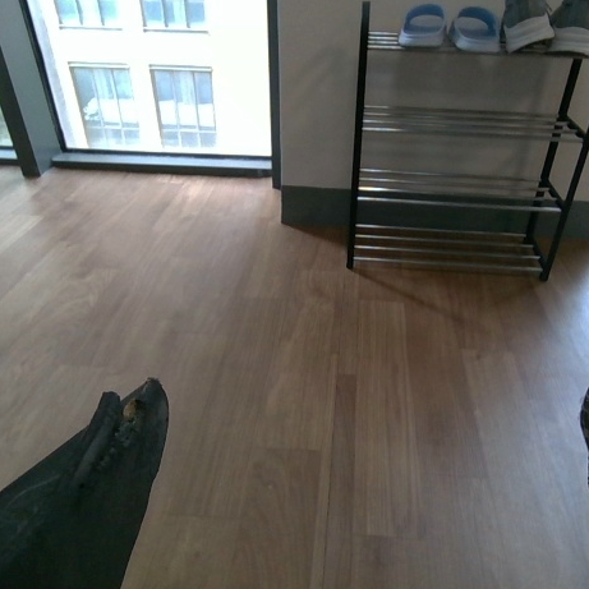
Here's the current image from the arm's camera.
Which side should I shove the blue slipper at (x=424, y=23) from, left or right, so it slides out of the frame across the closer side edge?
left
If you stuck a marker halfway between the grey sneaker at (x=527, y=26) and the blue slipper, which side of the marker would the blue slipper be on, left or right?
left
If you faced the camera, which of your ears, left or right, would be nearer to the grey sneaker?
left
